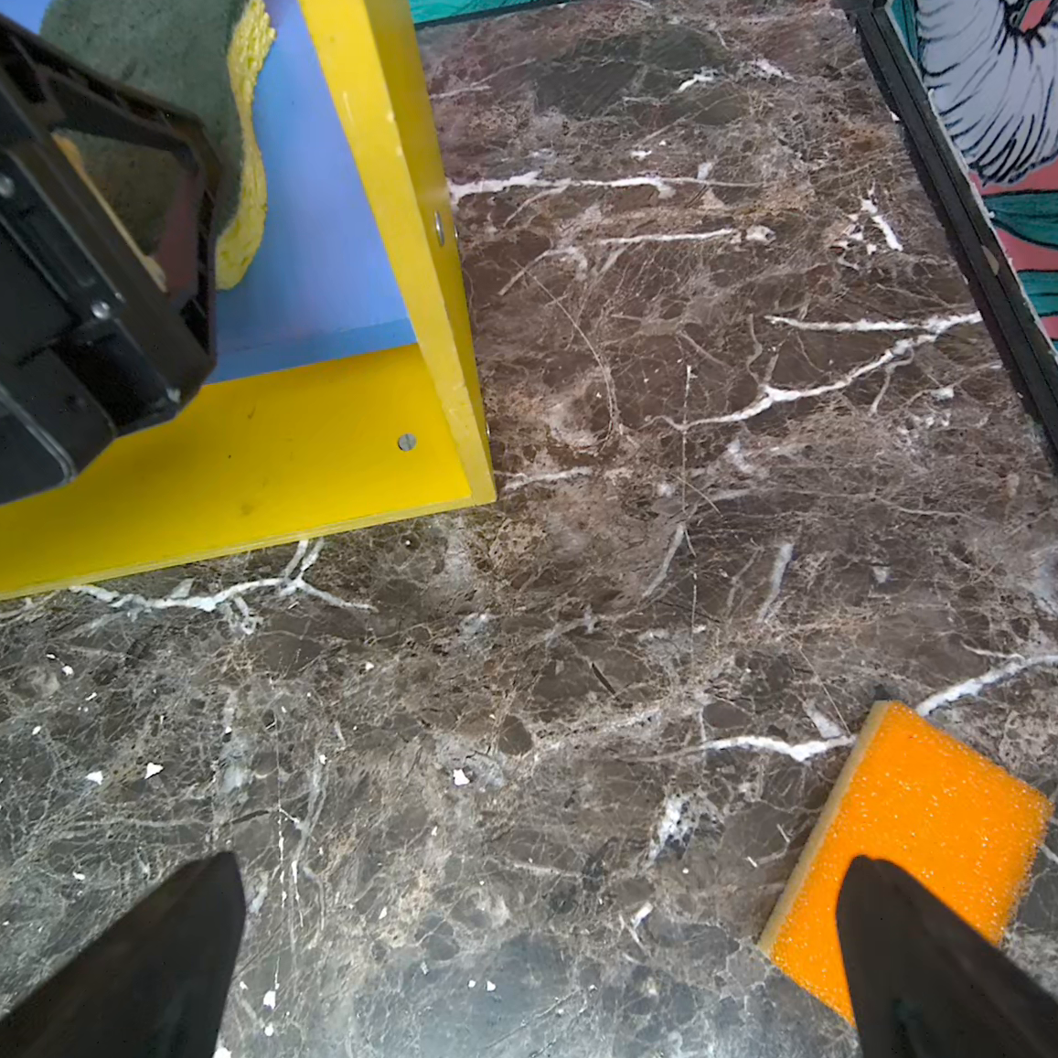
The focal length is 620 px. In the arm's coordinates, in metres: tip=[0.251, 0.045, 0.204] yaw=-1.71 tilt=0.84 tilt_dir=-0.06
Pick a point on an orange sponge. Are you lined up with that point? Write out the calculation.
Orange sponge: at (918, 831)
Where the gripper would land if lowered straight down: (566, 830)
Gap right in the image ≈ 0.144 m
Gap up in the image ≈ 0.000 m
Image right, in the arm's axes = (cos(yaw), sin(yaw)) = (cos(-1.71), sin(-1.71)) = (-0.139, -0.990)
Image up, in the arm's axes = (-sin(yaw), cos(yaw)) = (0.990, -0.139)
Move = gap right × image right + gap up × image up = 0.144 × (-0.139, -0.990) + 0.000 × (0.990, -0.139) = (-0.020, -0.143) m
New position = tip + move = (0.251, 0.045) + (-0.020, -0.143) = (0.231, -0.098) m
Length of the move = √((-0.020)² + (-0.143)²) = 0.144 m
Lined up (within 0.02 m)? 0.144 ≥ 0.02, so no
